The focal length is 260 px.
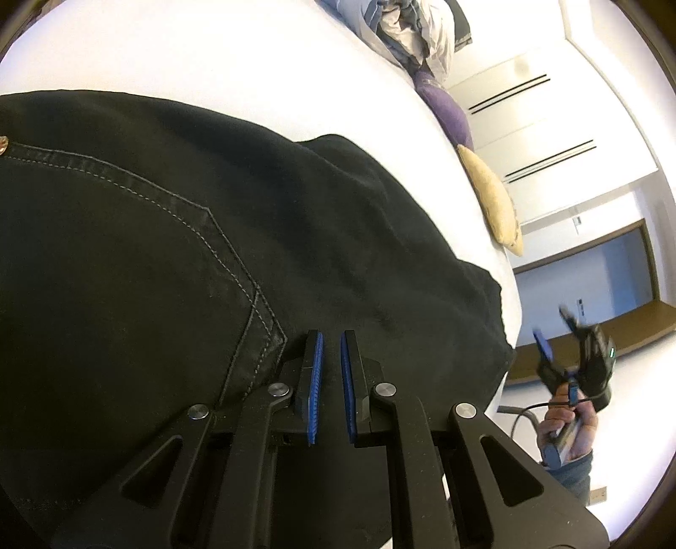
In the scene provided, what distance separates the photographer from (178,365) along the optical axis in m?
0.078

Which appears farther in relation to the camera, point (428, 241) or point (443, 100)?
point (443, 100)

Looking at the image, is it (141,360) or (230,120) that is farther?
(230,120)

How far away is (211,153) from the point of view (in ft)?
0.354

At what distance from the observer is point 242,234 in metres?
0.112

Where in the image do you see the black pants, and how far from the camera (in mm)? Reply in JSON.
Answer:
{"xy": [168, 253], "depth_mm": 83}

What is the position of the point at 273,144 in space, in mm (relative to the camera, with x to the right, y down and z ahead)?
(-31, -72, 126)

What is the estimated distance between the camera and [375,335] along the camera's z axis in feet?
0.506

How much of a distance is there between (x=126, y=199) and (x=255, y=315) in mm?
74

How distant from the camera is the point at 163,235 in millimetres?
84

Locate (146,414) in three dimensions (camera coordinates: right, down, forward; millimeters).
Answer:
(-63, 47, 62)

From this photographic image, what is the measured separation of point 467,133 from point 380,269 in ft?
3.661

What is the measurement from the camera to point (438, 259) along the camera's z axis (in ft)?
0.737

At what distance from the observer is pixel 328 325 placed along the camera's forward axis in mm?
132

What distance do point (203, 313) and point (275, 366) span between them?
0.038m

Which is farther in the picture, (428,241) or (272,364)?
(428,241)

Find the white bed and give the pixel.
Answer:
[211,50]

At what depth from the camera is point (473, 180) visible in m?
0.848

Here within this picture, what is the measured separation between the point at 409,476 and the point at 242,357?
0.076 m
